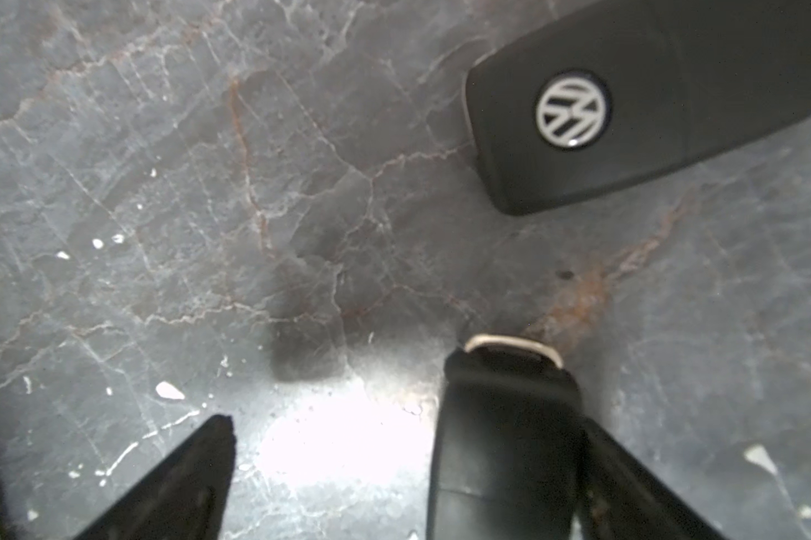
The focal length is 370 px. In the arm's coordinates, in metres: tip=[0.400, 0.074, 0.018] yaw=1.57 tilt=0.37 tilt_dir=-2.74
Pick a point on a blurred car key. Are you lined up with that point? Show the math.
Blurred car key: pixel (509, 452)
Spot straight below the gripper: (411, 411)
Offset right in the picture ≈ 0.023 m
Offset up in the picture ≈ 0.008 m, ignoring height (the point only appears below the landing spot because of the viewpoint)
Picture right, in the arm's axes = (cos(yaw), sin(yaw)) = (cos(1.57), sin(1.57)) = (0.001, 1.000)
Picture up, in the arm's axes = (-sin(yaw), cos(yaw)) = (-1.000, 0.001)
Move = offset right · picture right + offset up · picture up = 0.023 · (0.001, 1.000) + 0.008 · (-1.000, 0.001) = (-0.008, 0.023) m
New position = tip + move = (0.400, 0.074) + (-0.008, 0.023) = (0.392, 0.097) m
Distance to move = √((-0.008)² + 0.023²) = 0.024 m
Lined up (within 0.02 m)? 0.024 ≥ 0.02, so no
